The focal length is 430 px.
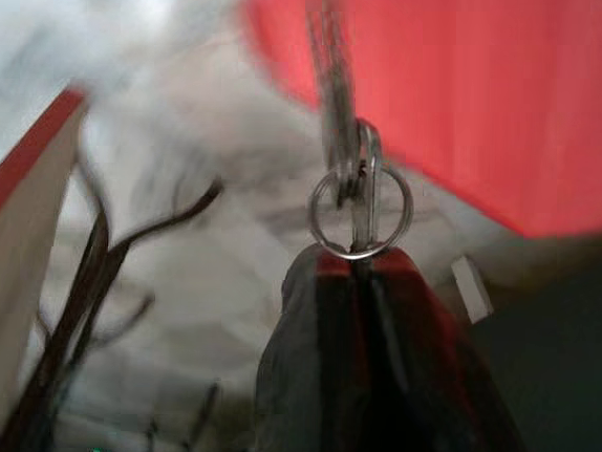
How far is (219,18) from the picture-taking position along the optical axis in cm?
59.0

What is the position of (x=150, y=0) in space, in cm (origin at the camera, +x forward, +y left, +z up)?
(57.1, 21.0, 31.4)

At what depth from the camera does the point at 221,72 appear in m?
0.646

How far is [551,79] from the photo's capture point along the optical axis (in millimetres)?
219

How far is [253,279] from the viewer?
1.004 meters

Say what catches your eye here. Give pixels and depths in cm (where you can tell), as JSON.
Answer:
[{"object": "key ring", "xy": [359, 211]}, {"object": "keys", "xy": [332, 77]}, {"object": "red stool", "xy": [477, 93], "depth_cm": 22.3}]

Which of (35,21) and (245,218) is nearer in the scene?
(35,21)

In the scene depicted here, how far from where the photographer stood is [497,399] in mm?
65

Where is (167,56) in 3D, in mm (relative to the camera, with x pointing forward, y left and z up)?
(625, 204, 258)

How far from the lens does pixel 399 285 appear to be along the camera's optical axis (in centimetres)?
7.1

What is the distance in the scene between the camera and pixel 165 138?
72.9 cm

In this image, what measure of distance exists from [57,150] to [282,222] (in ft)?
1.732

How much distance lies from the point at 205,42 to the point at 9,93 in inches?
13.15

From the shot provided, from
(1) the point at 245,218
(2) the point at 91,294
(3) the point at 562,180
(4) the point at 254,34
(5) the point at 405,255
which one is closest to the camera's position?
(5) the point at 405,255

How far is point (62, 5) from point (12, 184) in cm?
39.5

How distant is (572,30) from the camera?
7.95 inches

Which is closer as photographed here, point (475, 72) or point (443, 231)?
point (475, 72)

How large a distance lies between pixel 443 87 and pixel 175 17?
1.639ft
